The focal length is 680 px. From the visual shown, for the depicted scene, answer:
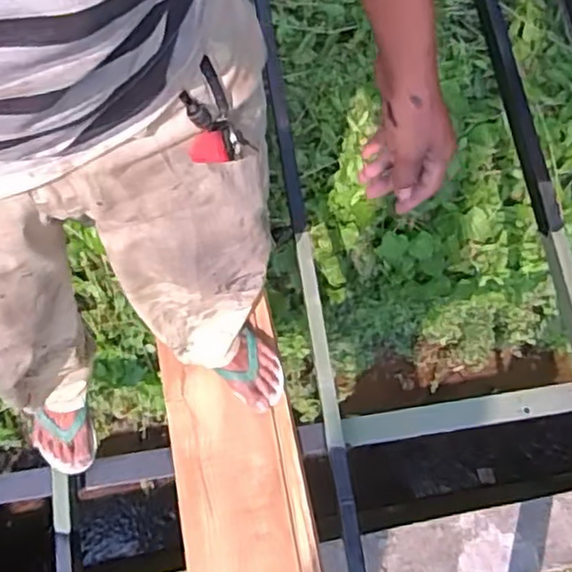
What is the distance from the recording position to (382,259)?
1975 mm

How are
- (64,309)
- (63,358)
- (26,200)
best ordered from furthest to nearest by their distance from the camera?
1. (63,358)
2. (64,309)
3. (26,200)

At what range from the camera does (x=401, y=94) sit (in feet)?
1.84

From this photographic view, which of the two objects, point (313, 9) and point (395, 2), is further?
point (313, 9)

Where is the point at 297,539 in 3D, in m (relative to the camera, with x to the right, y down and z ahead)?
(0.020, 0.442, 1.189)

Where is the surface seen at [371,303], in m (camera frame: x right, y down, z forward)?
(0.280, 0.058, 2.235)

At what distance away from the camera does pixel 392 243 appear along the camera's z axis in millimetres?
1876

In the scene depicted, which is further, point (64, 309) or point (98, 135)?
point (64, 309)

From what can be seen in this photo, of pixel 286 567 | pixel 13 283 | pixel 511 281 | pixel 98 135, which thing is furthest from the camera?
pixel 511 281

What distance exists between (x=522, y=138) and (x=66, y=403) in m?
1.03

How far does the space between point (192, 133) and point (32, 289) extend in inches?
10.75

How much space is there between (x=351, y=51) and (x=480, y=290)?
907mm

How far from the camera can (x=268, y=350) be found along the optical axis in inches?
49.34

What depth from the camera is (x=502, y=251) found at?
199.0 centimetres

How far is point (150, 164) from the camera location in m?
0.57

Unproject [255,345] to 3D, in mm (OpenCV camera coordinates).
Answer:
(-55, 109, 1248)

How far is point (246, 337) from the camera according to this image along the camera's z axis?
48.90 inches

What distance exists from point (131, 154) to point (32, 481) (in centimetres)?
115.6

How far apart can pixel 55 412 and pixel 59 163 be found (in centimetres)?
76.9

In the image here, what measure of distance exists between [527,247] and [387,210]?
1.577 ft

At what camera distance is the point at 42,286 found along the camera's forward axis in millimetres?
716

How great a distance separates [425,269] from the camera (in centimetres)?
197.7
